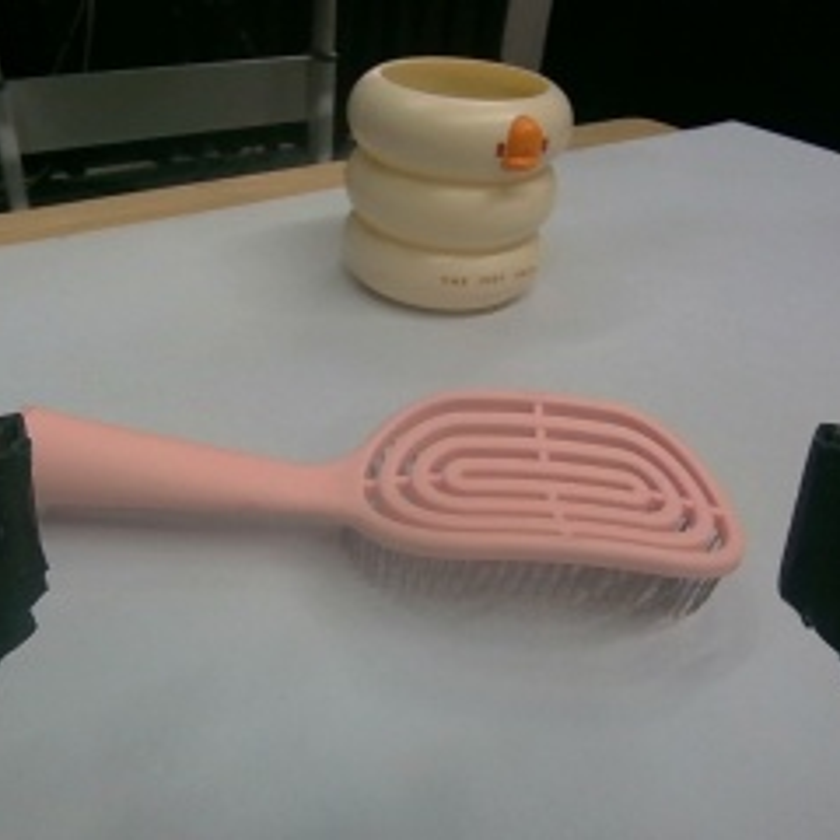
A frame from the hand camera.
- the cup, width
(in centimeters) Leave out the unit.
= 9.6
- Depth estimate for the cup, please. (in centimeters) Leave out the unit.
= 31.6
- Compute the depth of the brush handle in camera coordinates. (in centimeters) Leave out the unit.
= 22.8
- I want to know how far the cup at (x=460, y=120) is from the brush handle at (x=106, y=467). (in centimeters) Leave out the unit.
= 20.4
